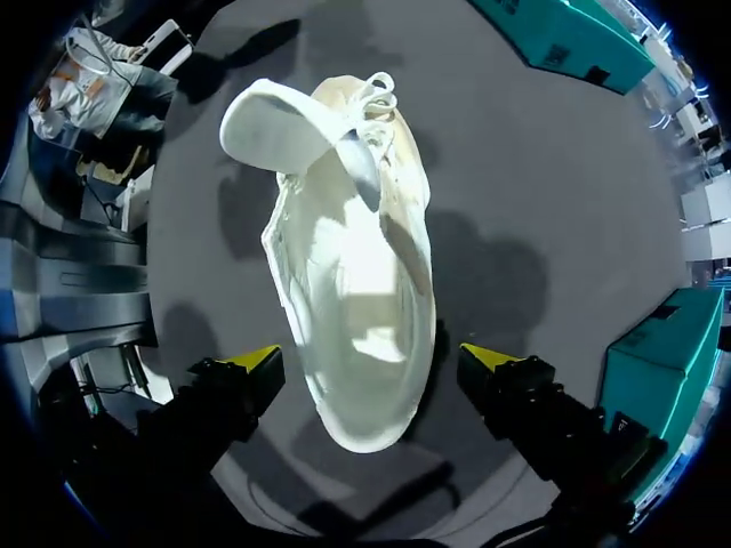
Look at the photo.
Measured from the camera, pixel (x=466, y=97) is 21.4 cm away.
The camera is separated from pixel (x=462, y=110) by 21.4 cm.
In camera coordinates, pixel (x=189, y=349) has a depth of 23.5 cm.
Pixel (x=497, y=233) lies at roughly 20.5 cm from the camera.
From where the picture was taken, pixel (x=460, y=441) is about 19.5 cm away.
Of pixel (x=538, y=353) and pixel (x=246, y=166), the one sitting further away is pixel (x=246, y=166).
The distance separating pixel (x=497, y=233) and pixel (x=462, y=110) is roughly 14.1 cm.
